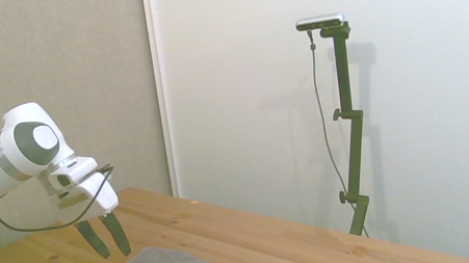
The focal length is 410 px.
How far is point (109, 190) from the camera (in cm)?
76.0
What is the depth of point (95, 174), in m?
0.765
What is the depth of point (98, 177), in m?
0.760
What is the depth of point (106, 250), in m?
0.875
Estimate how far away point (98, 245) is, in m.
0.866
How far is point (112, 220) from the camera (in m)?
0.792
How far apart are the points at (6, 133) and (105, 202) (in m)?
0.205
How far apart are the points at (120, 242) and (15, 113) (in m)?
0.310
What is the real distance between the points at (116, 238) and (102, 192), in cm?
10.5
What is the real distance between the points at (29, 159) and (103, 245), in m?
0.285
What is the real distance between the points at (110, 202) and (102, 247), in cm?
16.8
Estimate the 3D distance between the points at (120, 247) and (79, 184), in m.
0.154
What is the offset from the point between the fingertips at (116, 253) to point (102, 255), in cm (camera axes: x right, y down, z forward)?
-3.5, 1.0, 2.2
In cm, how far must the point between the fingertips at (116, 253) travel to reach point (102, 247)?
4.4
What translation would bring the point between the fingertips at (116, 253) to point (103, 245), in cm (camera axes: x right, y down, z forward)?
-3.4, -0.8, 2.9
